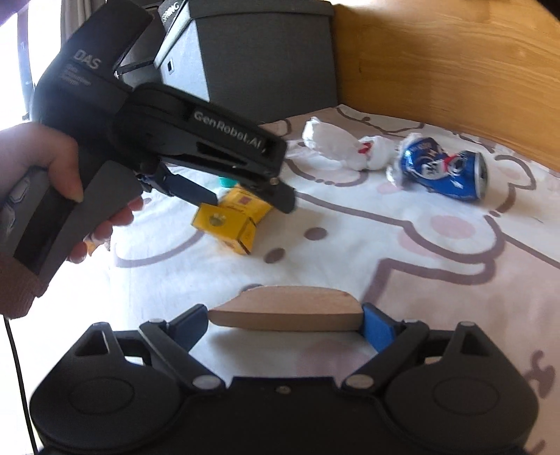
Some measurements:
Query: how far behind the surface at 274,143, depth-wise, is the surface at 248,267?
Result: about 3.2 inches
Query: Please give distance of the surface at 366,61 from the surface at 443,209.
Result: about 19.0 inches
Query: Tell me which of the surface at 411,189 and the surface at 443,209 sits nearer to the lens.
Result: the surface at 443,209
Query: What depth does the camera see the surface at 366,61 at?
Result: about 19.4 inches
Query: For this image, determine the depth of the surface at 246,111.
Result: about 20.1 inches
